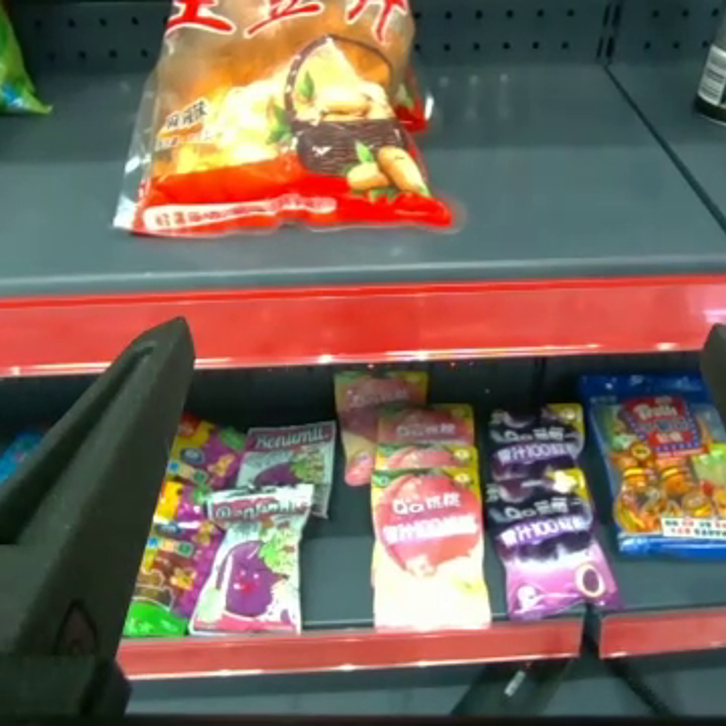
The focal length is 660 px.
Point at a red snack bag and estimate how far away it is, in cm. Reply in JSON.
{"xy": [275, 144], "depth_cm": 35.2}
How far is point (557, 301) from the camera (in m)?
0.342
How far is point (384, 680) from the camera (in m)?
0.945
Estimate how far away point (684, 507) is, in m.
0.688
